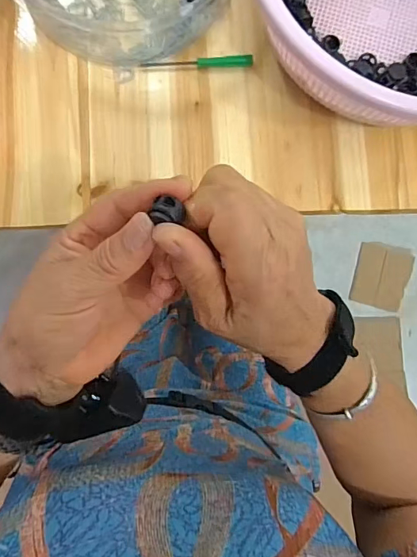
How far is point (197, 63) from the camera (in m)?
0.390
